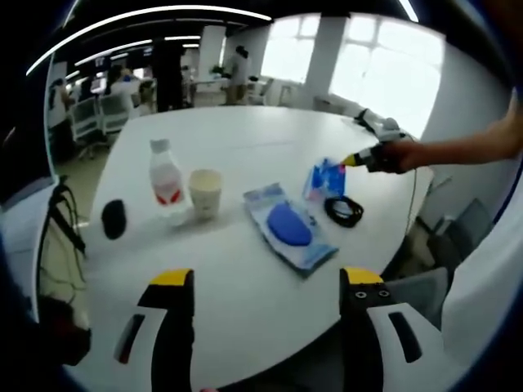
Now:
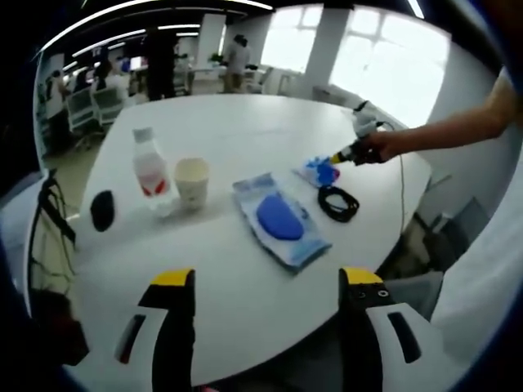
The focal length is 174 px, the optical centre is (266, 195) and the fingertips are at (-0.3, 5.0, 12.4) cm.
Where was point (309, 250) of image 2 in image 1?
[318, 254]
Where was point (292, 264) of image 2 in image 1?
[303, 267]
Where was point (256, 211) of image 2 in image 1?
[266, 219]
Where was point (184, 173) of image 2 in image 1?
[198, 183]
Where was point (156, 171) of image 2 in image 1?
[173, 180]
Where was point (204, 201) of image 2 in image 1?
[217, 210]
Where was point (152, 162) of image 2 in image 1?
[168, 173]
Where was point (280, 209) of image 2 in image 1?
[289, 217]
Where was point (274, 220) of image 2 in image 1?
[284, 227]
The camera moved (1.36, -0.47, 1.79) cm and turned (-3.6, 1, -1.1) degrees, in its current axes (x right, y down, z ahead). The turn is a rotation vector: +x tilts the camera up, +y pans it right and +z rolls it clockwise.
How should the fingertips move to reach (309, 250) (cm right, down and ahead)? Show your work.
Match in image 1: (318, 254)
Lens distortion: small
With the camera's turn undone = (318, 254) rotated by (3.6, -1, 1.1) degrees = (313, 243)
Disparity in y = 243 - 250 = -7 px, too small to triangulate
Estimated depth ≈ 29.1 cm
Right of the camera ≈ 7.6 cm
Down from the camera ≈ 9.6 cm
Offset = (right, down, depth) - fingertips = (7.6, 9.6, 29.1) - (-0.3, 5.0, 12.4) = (7.9, 4.6, 16.7) cm
Is that point where the fingertips would close? no
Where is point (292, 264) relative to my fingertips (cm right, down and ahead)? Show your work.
Match in image 1: (303, 267)
Lens distortion: small
With the camera's turn undone = (303, 267) rotated by (3.6, -1, 1.1) degrees = (298, 255)
Disparity in y = 255 - 264 = -9 px, too small to triangulate
Estimated depth ≈ 26.2 cm
Right of the camera ≈ 4.1 cm
Down from the camera ≈ 11.0 cm
Offset = (right, down, depth) - fingertips = (4.1, 11.0, 26.2) - (-0.3, 5.0, 12.4) = (4.4, 6.0, 13.8) cm
Is that point where the fingertips would close? no
